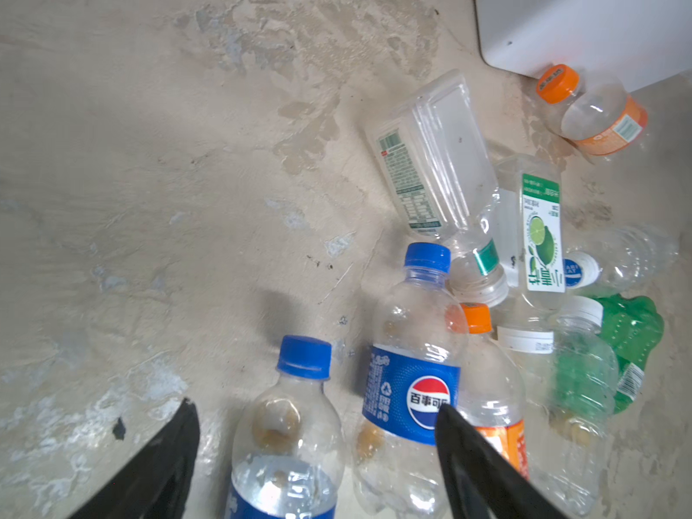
Tool tip moves 9 cm along its heading. Still short of the blue cap @ (305, 354) afterwards? Answer yes or no.
no

How far left or right should I steer the arm to line up with the orange label @ (628, 126) (centimeters)? A rough figure will do.
33 cm to the right

how much sideways and how much vertical for the gripper to target the blue-capped bottle @ (288, 446)
[centimeters] A rough figure will do.
1 cm to the left, then 6 cm down

